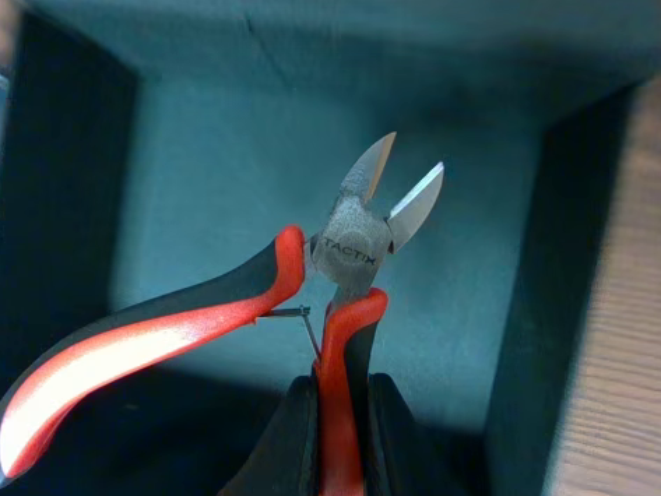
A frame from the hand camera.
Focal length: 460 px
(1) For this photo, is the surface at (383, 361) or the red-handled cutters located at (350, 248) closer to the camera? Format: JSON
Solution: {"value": "red-handled cutters located at (350, 248)"}
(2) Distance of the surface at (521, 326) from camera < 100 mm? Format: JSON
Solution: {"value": false}
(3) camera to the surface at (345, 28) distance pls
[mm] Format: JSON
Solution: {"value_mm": 137}
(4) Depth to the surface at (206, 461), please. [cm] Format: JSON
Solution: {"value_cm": 22.1}
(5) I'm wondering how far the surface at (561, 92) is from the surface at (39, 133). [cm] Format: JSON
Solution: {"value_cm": 18.7}
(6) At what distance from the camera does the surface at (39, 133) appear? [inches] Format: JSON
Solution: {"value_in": 6.5}
